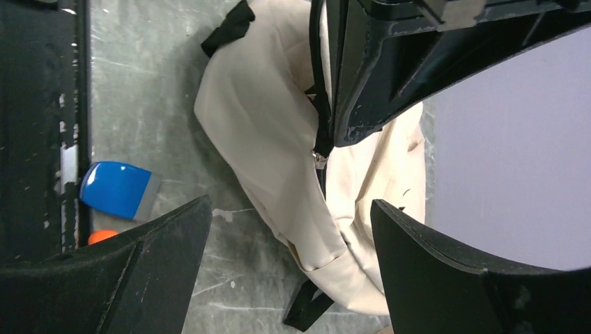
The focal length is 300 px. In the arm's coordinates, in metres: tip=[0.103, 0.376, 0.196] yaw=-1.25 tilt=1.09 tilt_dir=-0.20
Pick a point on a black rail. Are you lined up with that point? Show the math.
Black rail: pixel (38, 125)
Where the gripper would land if it went straight down: (159, 185)
Offset right in the image ~ -0.088 m
Offset up in the image ~ 0.048 m
Image right, in the arm's axes = (cos(yaw), sin(yaw)) = (cos(-1.25), sin(-1.25)) = (0.315, -0.949)
Image up, in the arm's axes = (-sin(yaw), cos(yaw)) = (0.949, 0.315)
Move = offset right * image right + offset up * image up = -0.088 * (0.315, -0.949) + 0.048 * (0.949, 0.315) = (0.018, 0.099) m
Goal = tip + move = (0.103, 0.376) + (0.018, 0.099) = (0.121, 0.475) m
Distance to move = sqrt(0.018**2 + 0.099**2) = 0.101 m
Lined up (within 0.02 m)? 0.101 >= 0.02, so no
